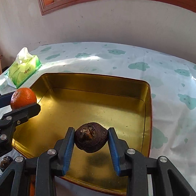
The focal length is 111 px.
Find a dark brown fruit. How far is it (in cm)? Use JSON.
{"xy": [91, 137], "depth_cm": 10.5}
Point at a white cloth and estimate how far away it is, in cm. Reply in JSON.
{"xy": [182, 80], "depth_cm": 23.0}
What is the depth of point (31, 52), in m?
0.573
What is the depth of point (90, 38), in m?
0.599
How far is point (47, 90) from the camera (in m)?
0.273
